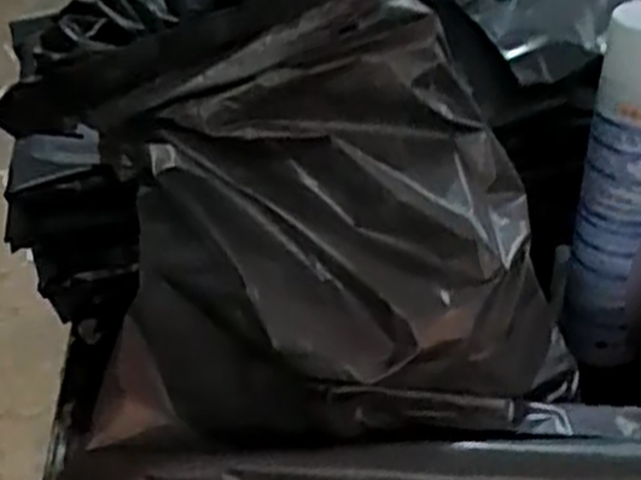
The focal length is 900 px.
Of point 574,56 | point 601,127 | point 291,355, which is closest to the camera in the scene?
point 291,355

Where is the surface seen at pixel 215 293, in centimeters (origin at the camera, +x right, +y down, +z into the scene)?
(-5.6, 2.9, 48.2)

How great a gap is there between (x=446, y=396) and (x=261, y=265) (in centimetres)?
12.2

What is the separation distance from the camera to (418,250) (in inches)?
19.13

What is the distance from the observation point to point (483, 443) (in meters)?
0.466

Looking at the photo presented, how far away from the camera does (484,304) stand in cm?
47.8

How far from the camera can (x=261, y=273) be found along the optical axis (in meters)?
0.481

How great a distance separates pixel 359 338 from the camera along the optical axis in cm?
47.4

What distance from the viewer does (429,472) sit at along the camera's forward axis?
458mm

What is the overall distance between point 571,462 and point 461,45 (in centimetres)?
37.6

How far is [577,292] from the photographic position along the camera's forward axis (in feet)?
2.259

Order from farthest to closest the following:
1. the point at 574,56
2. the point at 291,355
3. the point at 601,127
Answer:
1. the point at 574,56
2. the point at 601,127
3. the point at 291,355

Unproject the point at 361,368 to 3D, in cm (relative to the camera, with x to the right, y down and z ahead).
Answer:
(2.1, 6.7, 47.3)

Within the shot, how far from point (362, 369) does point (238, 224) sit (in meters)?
0.102

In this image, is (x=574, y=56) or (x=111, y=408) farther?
(x=574, y=56)

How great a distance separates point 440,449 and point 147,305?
17.5cm

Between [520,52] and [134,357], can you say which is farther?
[520,52]

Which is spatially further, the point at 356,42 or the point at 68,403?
the point at 68,403

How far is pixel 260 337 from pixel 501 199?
0.564 feet

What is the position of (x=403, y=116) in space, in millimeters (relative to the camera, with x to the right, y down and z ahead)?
(47, -69, 502)

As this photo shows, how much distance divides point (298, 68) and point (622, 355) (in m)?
0.390

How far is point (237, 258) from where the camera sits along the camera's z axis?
1.573ft

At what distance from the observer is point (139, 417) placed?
1.583 feet
